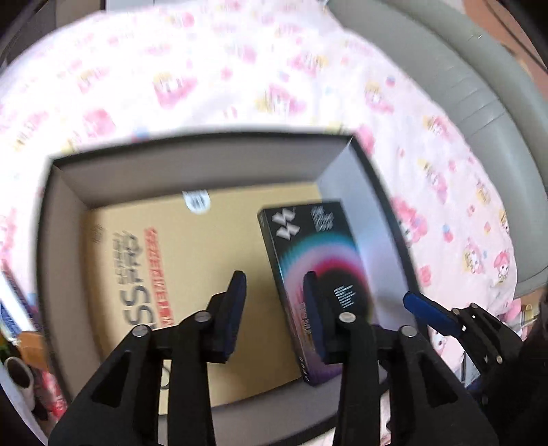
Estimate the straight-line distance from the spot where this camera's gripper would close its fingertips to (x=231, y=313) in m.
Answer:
0.05

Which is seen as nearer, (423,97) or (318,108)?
(318,108)

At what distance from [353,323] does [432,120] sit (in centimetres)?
60.6

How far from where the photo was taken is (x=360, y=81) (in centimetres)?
39.8

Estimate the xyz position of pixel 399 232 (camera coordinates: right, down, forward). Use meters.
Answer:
(0.126, 0.009, 0.182)

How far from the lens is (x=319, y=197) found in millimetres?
255

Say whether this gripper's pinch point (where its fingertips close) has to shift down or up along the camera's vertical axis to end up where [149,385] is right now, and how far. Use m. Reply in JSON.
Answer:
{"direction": "down", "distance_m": 0.019}

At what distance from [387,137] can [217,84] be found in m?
0.33

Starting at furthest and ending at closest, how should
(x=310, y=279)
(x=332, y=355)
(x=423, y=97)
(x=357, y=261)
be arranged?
(x=423, y=97)
(x=357, y=261)
(x=310, y=279)
(x=332, y=355)

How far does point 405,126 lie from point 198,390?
538 millimetres

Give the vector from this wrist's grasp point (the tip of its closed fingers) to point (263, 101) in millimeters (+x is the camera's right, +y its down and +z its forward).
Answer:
(-14, -226, 160)

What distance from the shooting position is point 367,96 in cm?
38.2

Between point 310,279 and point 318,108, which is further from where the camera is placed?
point 318,108

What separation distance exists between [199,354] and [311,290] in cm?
6.3

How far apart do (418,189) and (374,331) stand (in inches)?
13.60

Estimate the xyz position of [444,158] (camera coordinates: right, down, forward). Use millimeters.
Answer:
(401, -152, 352)

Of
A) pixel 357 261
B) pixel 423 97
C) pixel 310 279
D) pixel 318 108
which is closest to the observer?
pixel 310 279

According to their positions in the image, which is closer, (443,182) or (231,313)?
(231,313)

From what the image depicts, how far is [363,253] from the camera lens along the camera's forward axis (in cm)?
21.1

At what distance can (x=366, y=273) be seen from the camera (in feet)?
0.68

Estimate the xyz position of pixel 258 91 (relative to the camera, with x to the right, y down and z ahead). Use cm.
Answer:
(-2.3, -21.8, 29.9)

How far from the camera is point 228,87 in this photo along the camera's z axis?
28.7cm

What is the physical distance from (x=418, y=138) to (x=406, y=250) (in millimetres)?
355

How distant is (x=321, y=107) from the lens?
0.33m

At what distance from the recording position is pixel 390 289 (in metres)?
0.18

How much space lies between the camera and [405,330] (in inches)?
2.54

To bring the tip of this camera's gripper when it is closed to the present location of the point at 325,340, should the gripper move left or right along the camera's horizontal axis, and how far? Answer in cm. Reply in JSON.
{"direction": "right", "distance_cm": 2.0}
